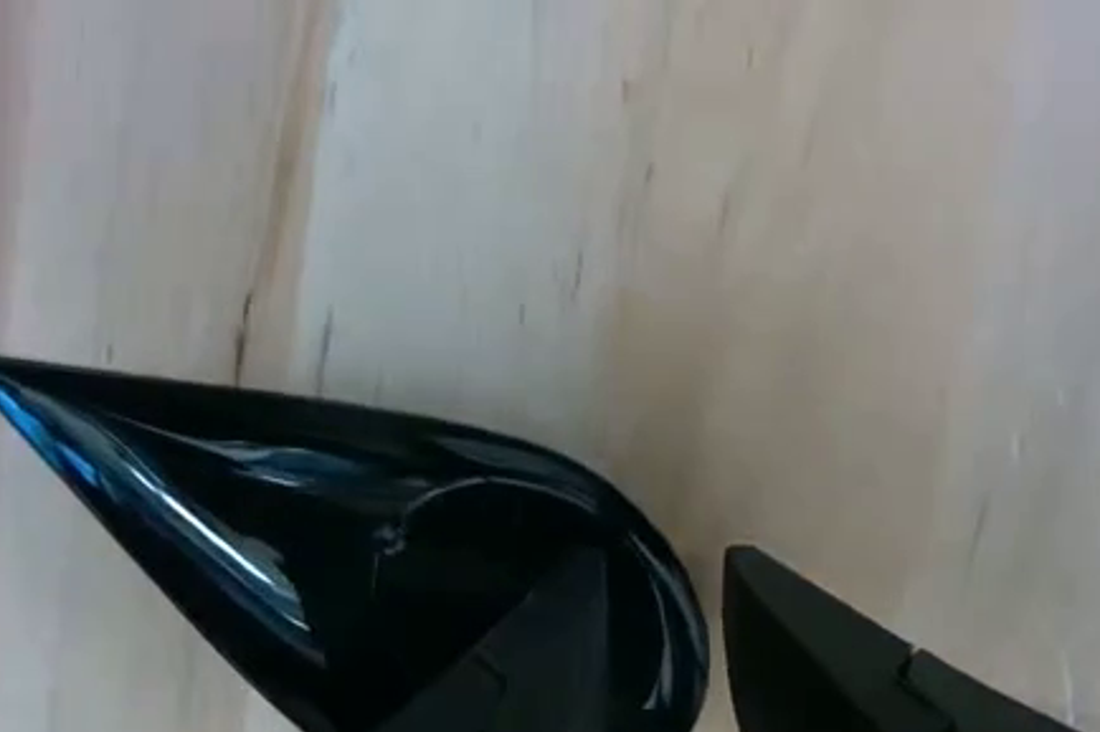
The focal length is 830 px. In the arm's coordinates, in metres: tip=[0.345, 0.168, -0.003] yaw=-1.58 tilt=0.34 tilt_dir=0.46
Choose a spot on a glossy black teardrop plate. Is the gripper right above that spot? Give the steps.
Glossy black teardrop plate: at (280, 545)
Going straight down, the gripper lands at: (684, 589)
Offset right in the picture ≈ -0.046 m
Offset up in the picture ≈ 0.008 m
Picture right, in the arm's axes = (cos(yaw), sin(yaw)) = (cos(-1.58), sin(-1.58)) = (-0.009, -1.000)
Picture up, in the arm's axes = (-sin(yaw), cos(yaw)) = (1.000, -0.009)
Move = offset right · picture right + offset up · picture up = -0.046 · (-0.009, -1.000) + 0.008 · (1.000, -0.009) = (0.008, 0.046) m
Goal = tip + move = (0.345, 0.168) + (0.008, 0.046) = (0.353, 0.214) m
Distance to move = √(0.008² + 0.046²) = 0.047 m
Lined up (within 0.02 m)? 0.047 ≥ 0.02, so no
